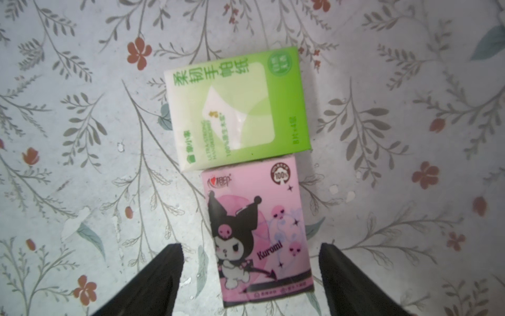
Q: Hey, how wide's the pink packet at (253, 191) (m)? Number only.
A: 0.050
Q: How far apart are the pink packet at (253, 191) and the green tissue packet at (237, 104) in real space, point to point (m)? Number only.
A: 0.044
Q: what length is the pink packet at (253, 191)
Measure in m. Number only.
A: 0.071
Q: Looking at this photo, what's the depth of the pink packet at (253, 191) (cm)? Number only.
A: 9.5
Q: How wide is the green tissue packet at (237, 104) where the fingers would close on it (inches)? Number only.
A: 2.8
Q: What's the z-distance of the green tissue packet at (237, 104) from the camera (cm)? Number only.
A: 9.3
